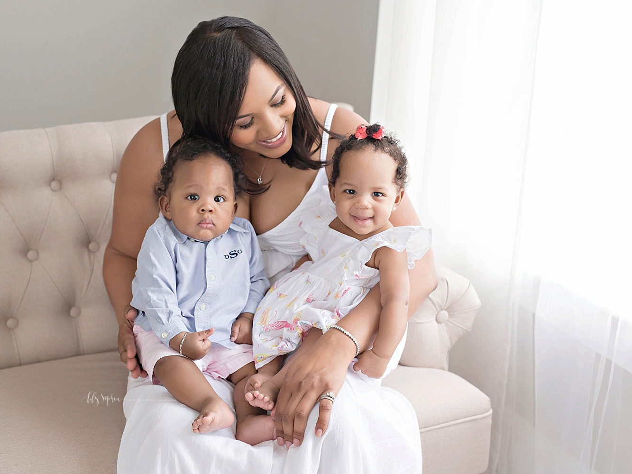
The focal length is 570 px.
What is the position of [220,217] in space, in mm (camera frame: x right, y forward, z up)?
(-224, 1329, 45)

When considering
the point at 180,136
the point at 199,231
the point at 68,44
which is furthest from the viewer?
the point at 68,44

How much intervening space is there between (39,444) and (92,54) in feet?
5.89

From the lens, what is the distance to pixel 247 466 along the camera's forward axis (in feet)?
3.59

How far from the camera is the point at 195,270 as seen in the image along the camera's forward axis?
1.38 metres

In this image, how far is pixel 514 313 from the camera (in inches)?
66.1

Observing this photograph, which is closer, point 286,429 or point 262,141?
point 286,429

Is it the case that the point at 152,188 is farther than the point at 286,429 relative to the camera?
Yes

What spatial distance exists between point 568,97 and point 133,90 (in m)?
1.95

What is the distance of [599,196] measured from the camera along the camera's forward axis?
4.47 feet

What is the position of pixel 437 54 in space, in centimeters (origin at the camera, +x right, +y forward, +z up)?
(40, 187, 59)

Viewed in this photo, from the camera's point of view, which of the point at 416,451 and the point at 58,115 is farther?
the point at 58,115

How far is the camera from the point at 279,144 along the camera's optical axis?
4.47ft

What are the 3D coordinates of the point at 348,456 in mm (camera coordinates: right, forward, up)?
(62, 1107, -426)

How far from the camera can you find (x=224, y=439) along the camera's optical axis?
112 cm

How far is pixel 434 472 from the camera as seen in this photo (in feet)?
4.95

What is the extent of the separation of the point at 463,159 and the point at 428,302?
49cm

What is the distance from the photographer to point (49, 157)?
1.69 meters

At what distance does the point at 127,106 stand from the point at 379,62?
4.00ft

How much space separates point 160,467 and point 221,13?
2.21 meters

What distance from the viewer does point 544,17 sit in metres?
1.47

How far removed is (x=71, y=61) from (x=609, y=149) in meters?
2.18

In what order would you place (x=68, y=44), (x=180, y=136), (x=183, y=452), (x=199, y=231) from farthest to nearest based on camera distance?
(x=68, y=44) → (x=180, y=136) → (x=199, y=231) → (x=183, y=452)
